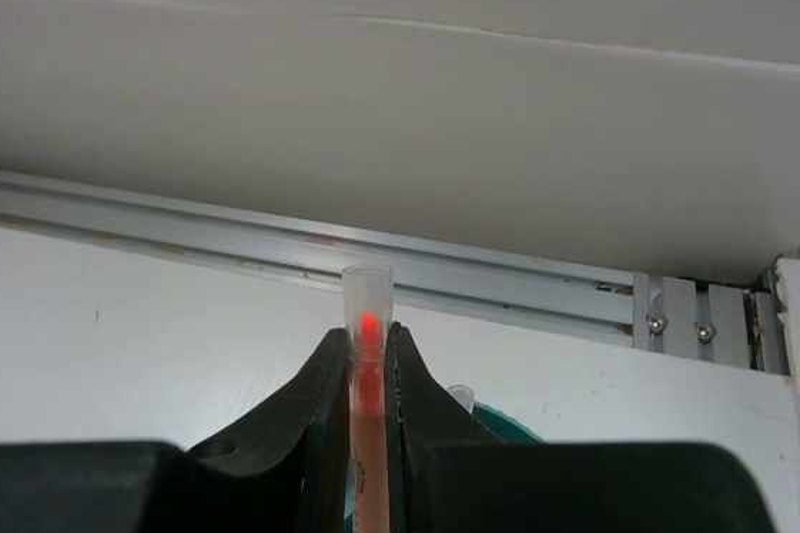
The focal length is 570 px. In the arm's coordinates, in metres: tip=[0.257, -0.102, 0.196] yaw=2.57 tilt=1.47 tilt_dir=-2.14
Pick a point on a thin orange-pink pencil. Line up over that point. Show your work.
Thin orange-pink pencil: at (368, 479)
Going straight down, the gripper lands at: (372, 341)
Gap right in the image ~ -0.002 m
Gap up in the image ~ -0.034 m
Image right, in the arm's axes = (cos(yaw), sin(yaw)) = (cos(2.57), sin(2.57)) = (-0.841, 0.541)
Image up, in the arm's axes = (-sin(yaw), cos(yaw)) = (-0.541, -0.841)
Move = gap right * image right + gap up * image up = -0.002 * (-0.841, 0.541) + (-0.034) * (-0.541, -0.841) = (0.020, 0.028) m
New position = tip + move = (0.257, -0.102) + (0.020, 0.028) = (0.277, -0.074) m
Distance to move = sqrt(0.020**2 + 0.028**2) = 0.034 m
Already lined up (within 0.02 m)? 0.034 >= 0.02, so no
